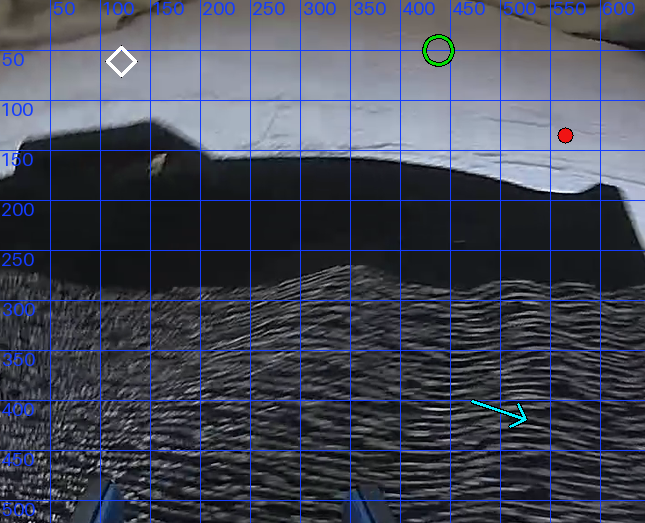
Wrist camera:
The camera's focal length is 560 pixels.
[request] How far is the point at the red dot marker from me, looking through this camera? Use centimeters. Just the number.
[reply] 38.0
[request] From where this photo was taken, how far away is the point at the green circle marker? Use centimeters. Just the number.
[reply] 51.3
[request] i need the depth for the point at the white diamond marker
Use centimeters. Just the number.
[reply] 53.5
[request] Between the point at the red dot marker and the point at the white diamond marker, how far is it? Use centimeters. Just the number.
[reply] 42.9
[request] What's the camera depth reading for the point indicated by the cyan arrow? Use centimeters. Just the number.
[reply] 19.3
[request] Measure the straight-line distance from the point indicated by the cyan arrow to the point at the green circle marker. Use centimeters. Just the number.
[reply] 41.7
